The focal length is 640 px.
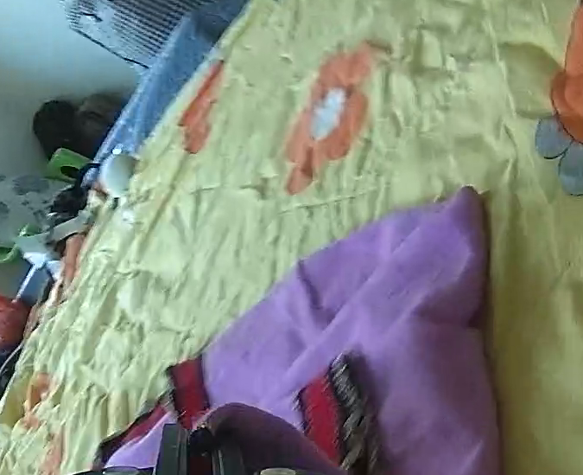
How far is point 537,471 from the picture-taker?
14.7cm

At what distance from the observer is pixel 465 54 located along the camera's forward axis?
0.869 feet

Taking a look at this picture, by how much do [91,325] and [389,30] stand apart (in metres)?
0.45

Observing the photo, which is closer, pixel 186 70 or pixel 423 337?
pixel 423 337

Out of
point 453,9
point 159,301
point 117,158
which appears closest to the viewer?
point 453,9

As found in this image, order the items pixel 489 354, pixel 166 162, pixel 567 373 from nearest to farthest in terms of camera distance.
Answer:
pixel 567 373 < pixel 489 354 < pixel 166 162

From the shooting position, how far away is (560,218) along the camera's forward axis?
179 mm

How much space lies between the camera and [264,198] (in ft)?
1.32

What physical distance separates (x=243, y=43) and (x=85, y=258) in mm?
434

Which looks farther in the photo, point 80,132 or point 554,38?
point 80,132

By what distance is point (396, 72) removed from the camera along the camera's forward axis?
12.26 inches

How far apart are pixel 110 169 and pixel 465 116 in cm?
70.1

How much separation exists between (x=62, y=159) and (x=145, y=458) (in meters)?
2.58

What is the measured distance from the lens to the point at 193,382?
0.34 m

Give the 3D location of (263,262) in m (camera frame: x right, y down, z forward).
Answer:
(-0.015, 0.014, 0.361)

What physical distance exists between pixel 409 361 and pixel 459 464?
0.132 feet

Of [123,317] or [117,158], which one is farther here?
[117,158]

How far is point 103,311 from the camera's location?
2.111ft

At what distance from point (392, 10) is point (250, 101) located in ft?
0.68

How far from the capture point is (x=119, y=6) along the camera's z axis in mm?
1846

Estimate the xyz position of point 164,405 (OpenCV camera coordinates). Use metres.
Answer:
(-0.077, 0.102, 0.381)

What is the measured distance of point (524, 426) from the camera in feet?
0.52

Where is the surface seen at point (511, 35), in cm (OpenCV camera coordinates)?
(8.9, -8.0, 23.8)
